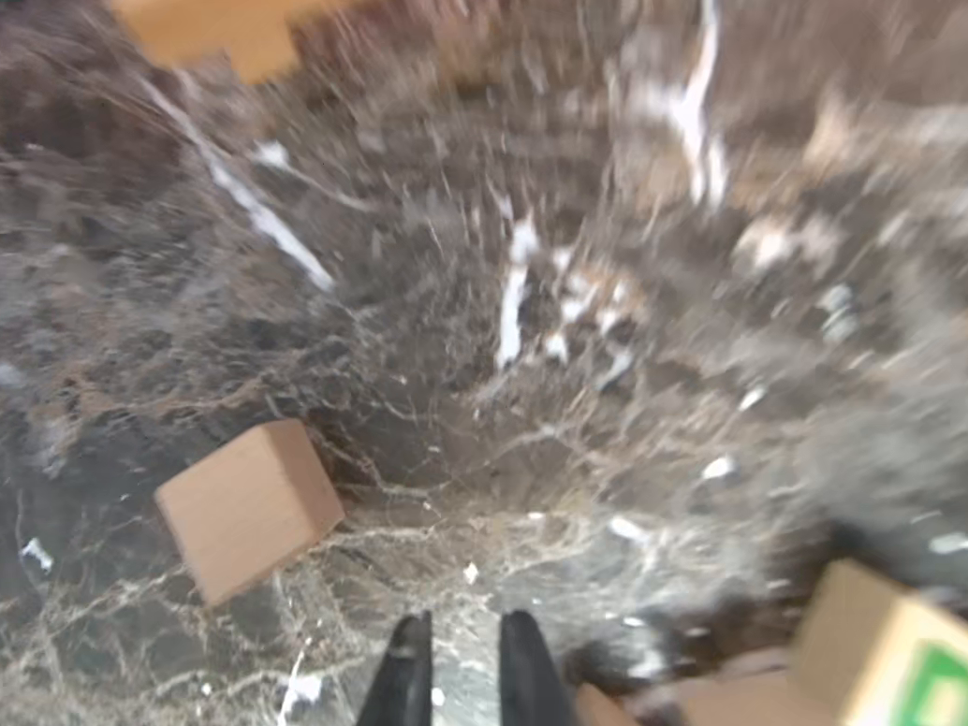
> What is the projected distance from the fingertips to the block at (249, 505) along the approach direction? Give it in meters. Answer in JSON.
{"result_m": 0.048}
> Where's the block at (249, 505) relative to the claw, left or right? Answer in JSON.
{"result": "left"}
